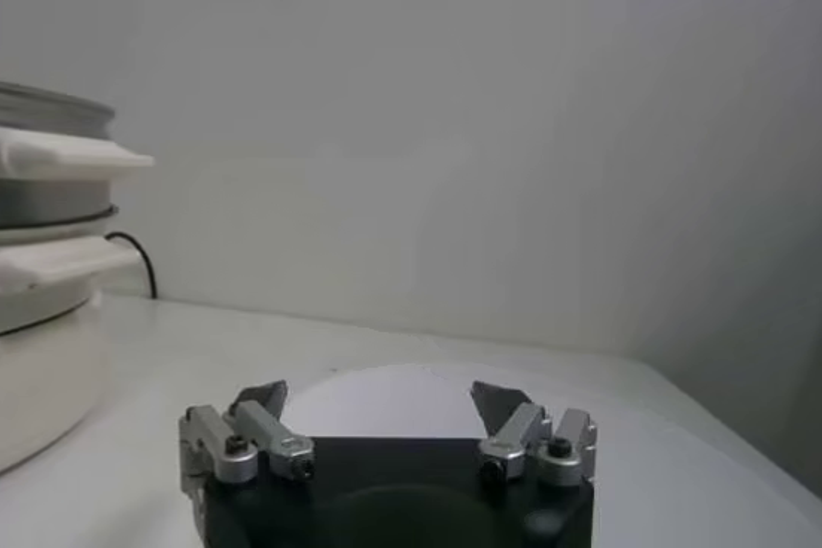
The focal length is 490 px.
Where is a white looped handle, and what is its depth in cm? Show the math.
Position in the image: (20, 155)
Edges: (58, 179), (63, 136)
Span in the image = √((63 − 58)² + (179 − 136)²) = 43 px
Real span ≈ 2.2 cm
Distance = focal length × real span ÷ span in the image = 490 × 2.2 ÷ 43 = 25.1 cm
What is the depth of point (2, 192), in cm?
24.5
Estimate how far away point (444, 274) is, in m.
0.601
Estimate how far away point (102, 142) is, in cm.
28.3
